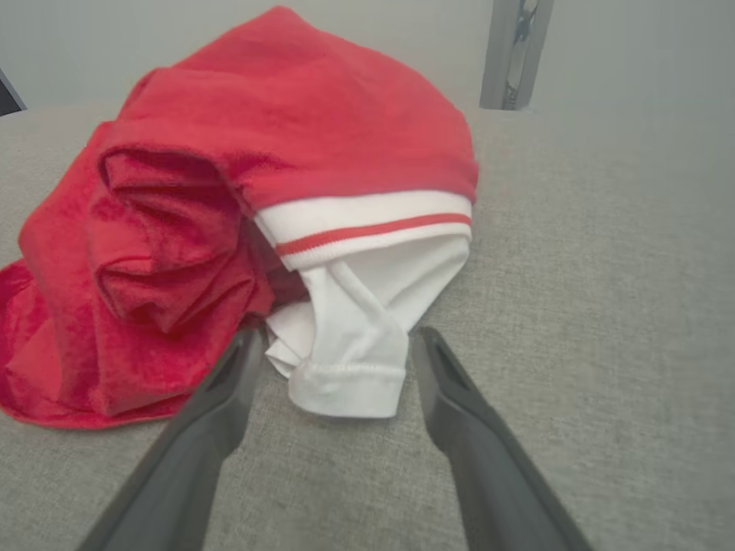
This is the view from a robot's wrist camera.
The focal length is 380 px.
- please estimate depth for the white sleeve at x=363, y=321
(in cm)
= 11.6
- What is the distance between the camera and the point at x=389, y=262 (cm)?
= 12.4
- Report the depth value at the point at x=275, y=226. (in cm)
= 9.9
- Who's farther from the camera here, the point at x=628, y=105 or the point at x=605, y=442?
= point at x=628, y=105
